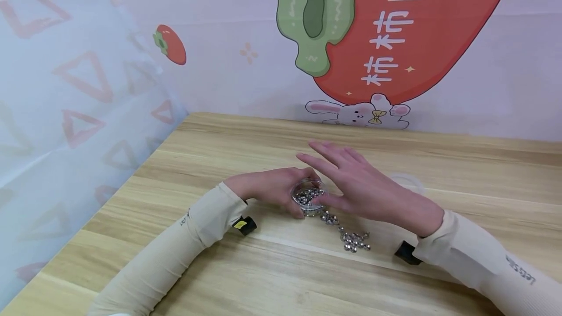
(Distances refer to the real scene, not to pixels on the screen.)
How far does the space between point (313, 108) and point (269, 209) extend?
0.286 m

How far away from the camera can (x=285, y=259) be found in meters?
0.331

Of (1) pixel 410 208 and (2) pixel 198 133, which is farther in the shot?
(2) pixel 198 133

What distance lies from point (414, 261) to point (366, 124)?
1.161ft

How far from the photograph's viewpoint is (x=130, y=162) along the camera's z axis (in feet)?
1.644

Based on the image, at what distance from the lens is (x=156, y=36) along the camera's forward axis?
1.505 feet

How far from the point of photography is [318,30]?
370 millimetres

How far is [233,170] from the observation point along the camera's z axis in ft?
1.551

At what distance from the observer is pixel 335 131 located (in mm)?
530

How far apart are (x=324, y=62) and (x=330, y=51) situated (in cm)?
2.3

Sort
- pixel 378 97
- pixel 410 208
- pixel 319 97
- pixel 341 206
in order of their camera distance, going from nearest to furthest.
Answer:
1. pixel 410 208
2. pixel 341 206
3. pixel 378 97
4. pixel 319 97

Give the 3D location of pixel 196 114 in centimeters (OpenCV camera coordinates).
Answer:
(-27.3, -14.7, 63.2)

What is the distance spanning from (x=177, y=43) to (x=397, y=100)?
1.648ft

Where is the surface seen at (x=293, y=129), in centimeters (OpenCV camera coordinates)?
(2.0, -8.1, 53.7)

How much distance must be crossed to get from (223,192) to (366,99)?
1.204 ft

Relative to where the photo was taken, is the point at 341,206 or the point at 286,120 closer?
the point at 341,206

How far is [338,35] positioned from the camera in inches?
14.56

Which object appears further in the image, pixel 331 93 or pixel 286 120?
pixel 286 120

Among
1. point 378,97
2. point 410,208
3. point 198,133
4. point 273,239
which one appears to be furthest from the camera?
point 198,133

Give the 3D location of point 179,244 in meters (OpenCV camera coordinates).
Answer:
(-0.143, 0.128, 0.275)

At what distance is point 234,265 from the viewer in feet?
1.081

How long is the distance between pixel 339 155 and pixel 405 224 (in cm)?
12.6

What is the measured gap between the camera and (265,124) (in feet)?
1.845
